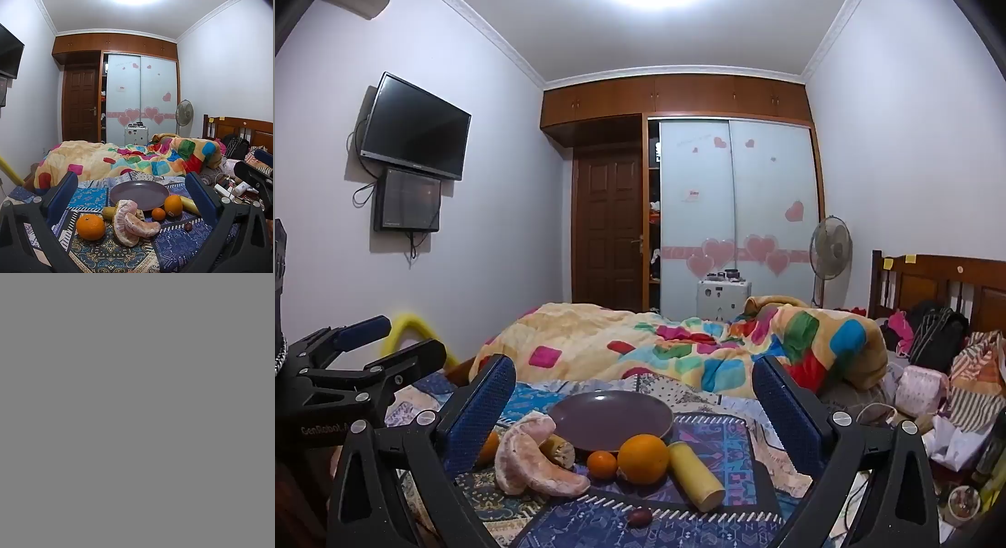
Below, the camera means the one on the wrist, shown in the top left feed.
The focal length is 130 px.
Question: Estimate depth: the purple plate at <139, 194>. Round it. Use a full sentence.
Answer: The depth of the purple plate at <139, 194> is 42 cm.

Question: Determine whether pixel <127, 38> is positioned at a distance of less than 400 cm from the camera.
Answer: yes

Question: the camera and the mandarin at <90, 227> more than 40 cm apart?
Answer: no

